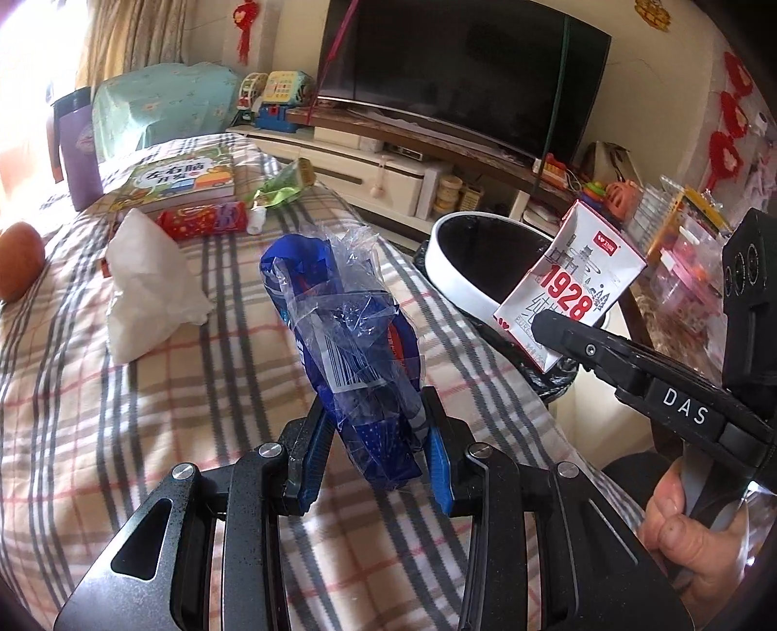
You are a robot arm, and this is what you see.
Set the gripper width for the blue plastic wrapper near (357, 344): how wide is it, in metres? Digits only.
0.038
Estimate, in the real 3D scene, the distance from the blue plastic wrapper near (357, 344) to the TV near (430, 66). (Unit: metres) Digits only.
1.354
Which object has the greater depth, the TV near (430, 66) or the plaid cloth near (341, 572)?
TV
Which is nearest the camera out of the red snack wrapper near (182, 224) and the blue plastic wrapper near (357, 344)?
blue plastic wrapper
